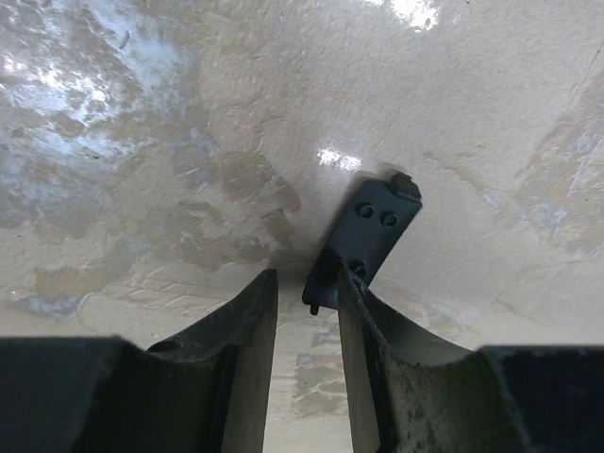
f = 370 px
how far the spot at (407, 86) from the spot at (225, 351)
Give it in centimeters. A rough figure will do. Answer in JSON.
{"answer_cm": 10}
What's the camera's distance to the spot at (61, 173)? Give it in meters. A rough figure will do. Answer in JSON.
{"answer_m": 0.11}
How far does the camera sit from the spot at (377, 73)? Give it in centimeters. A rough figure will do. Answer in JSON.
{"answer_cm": 12}
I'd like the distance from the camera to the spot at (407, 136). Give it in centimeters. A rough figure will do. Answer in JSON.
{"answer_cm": 13}
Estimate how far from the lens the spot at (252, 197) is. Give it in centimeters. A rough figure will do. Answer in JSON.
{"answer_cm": 13}
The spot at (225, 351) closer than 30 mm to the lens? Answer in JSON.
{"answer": false}
